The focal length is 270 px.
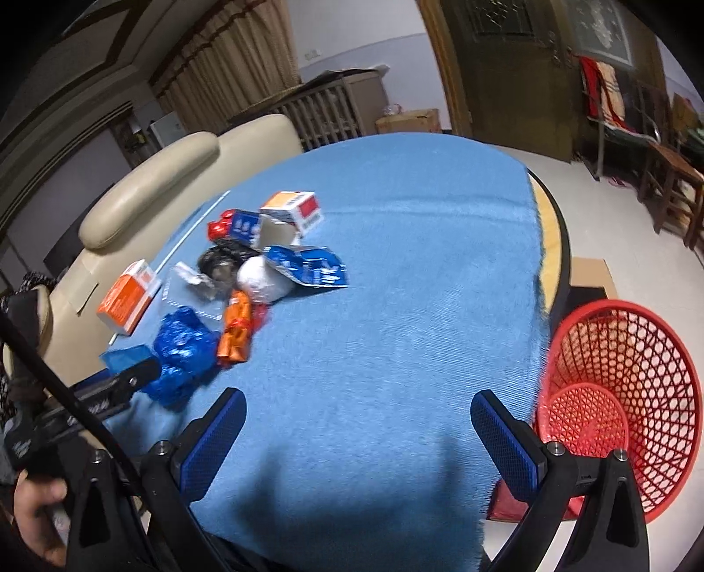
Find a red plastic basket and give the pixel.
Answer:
[625,387]

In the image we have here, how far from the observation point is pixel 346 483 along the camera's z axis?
13.9 cm

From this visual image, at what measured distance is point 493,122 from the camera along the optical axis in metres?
1.72

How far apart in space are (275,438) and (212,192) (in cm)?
80.5

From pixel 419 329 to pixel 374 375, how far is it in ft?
0.16

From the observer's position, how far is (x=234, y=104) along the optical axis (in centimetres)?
244.7

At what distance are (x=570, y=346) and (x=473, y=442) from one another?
0.18 metres

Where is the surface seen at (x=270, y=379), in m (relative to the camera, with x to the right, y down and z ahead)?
(-0.070, 0.058, 0.208)

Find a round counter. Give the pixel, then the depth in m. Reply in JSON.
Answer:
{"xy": [396, 308], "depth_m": 0.217}

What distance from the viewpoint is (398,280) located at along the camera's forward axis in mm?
238

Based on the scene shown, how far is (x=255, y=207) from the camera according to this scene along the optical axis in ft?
1.66

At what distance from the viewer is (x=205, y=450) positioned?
67 millimetres

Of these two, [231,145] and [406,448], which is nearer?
[406,448]

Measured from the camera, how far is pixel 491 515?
0.340ft

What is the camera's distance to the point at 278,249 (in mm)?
253

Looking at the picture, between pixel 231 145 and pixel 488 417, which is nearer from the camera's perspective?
pixel 488 417

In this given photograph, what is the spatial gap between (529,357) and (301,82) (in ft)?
10.45

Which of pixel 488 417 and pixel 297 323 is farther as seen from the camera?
pixel 297 323

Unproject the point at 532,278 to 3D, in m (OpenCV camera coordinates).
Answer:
(0.148, -0.025, 0.192)
